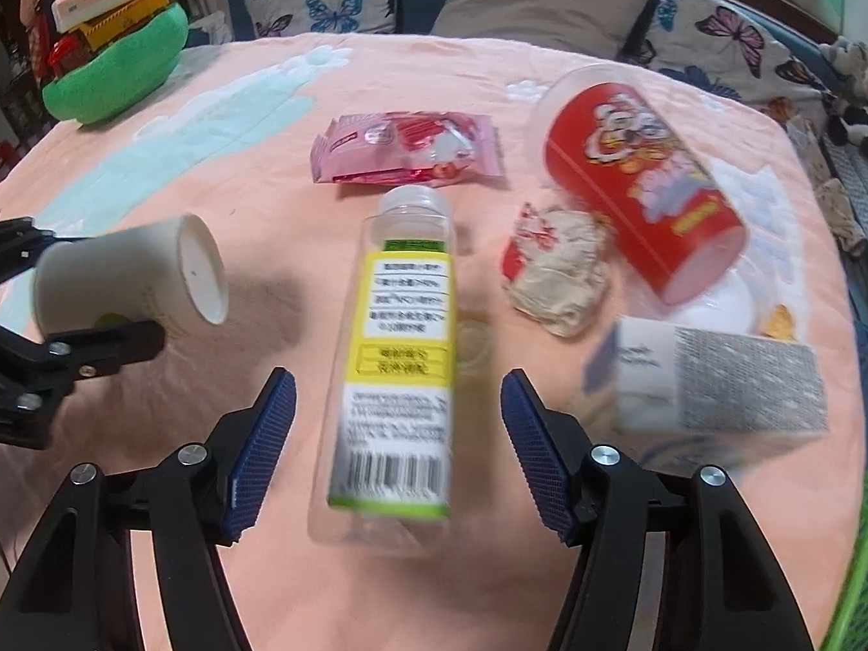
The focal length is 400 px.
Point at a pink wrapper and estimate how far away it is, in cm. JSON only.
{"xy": [405, 149], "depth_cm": 25.0}
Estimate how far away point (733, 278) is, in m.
0.19
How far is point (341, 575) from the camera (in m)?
0.13
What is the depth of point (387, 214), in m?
0.18
